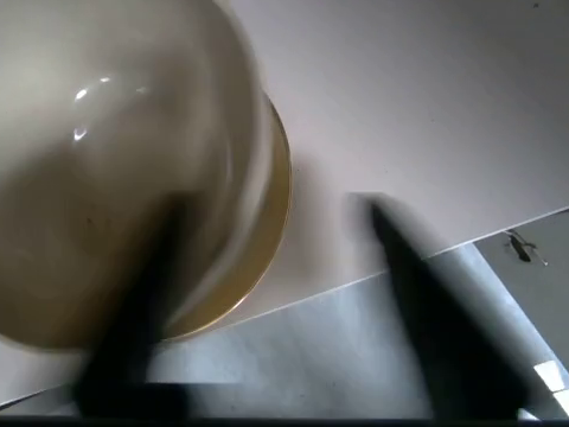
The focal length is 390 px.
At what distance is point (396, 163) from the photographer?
0.20 meters

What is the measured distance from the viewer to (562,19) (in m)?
0.19

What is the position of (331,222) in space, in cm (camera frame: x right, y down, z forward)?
(2.3, 0.4, 19.9)

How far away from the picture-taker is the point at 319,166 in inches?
7.98

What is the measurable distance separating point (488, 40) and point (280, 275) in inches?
6.05

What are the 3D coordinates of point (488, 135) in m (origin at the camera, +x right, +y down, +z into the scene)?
(0.095, -0.036, 0.191)

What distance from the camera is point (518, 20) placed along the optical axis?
0.20 meters

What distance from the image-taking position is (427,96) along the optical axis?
0.652 feet

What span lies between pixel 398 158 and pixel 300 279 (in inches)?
3.05

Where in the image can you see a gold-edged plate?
[279,178]

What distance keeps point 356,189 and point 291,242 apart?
0.139 feet

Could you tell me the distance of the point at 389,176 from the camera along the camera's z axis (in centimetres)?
19.6

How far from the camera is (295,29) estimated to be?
0.21 metres

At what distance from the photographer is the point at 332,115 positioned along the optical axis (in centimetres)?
20.5

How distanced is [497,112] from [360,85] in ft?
0.21
